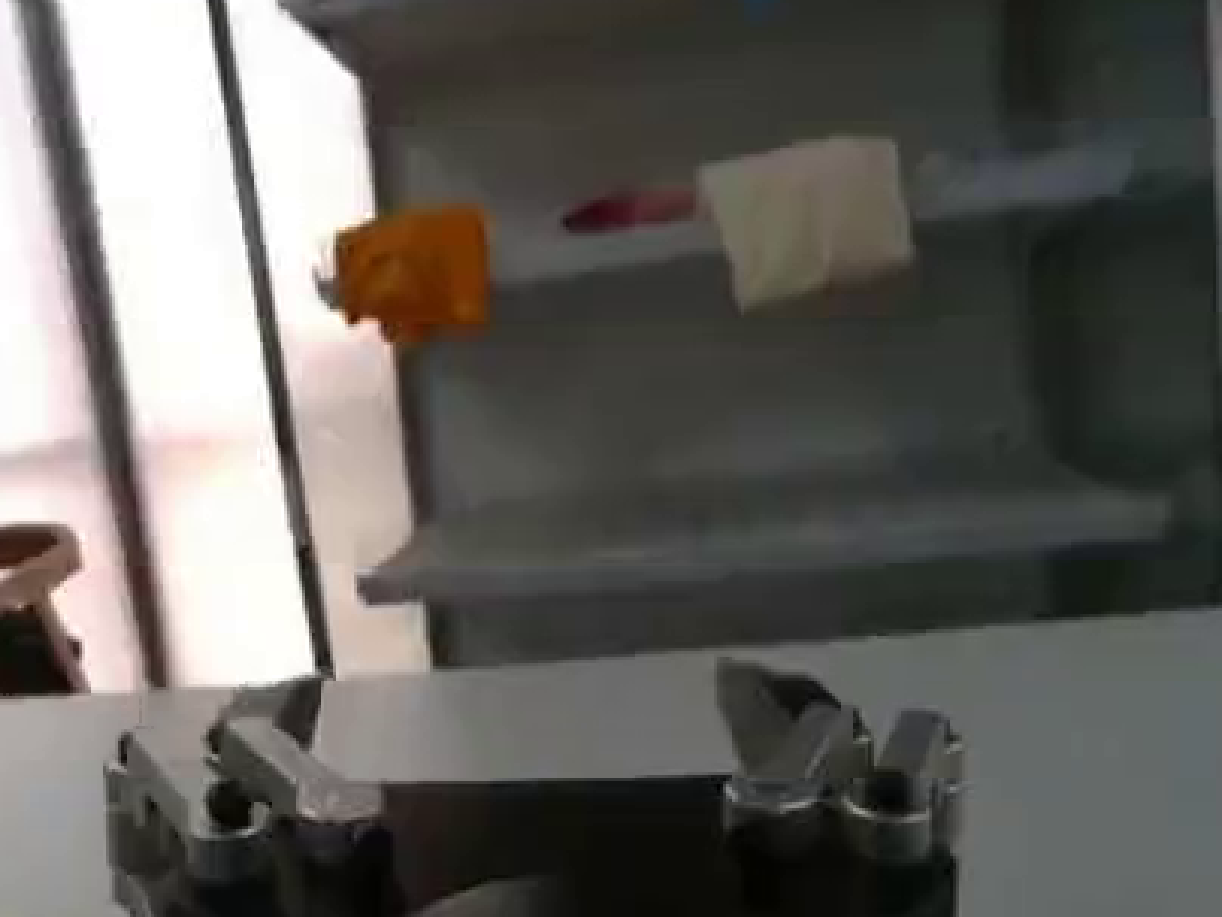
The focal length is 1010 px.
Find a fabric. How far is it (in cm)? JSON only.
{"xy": [803, 201], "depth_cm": 106.1}
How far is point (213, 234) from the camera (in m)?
1.84
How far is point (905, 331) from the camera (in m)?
1.40
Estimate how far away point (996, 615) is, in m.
1.40
